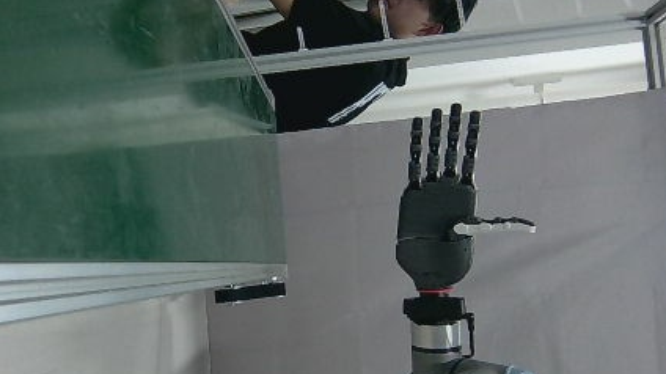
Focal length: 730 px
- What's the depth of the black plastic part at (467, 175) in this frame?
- ~102.3 centimeters.
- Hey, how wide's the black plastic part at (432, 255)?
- ~10.4 centimeters.
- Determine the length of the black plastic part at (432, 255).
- ~15.6 centimeters.
